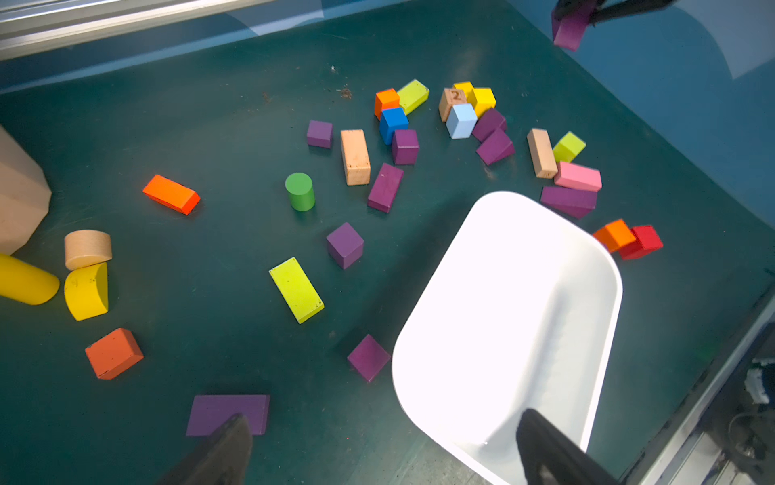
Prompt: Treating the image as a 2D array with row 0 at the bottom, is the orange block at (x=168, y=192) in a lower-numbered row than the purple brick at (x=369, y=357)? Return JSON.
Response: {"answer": "no"}

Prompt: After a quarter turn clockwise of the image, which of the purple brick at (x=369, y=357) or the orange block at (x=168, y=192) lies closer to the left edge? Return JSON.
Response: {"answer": "the purple brick"}

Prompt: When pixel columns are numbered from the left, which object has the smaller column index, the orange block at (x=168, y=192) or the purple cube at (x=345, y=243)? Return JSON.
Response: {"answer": "the orange block"}

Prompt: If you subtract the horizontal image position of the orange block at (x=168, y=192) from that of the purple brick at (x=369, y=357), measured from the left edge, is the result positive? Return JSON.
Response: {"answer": "yes"}

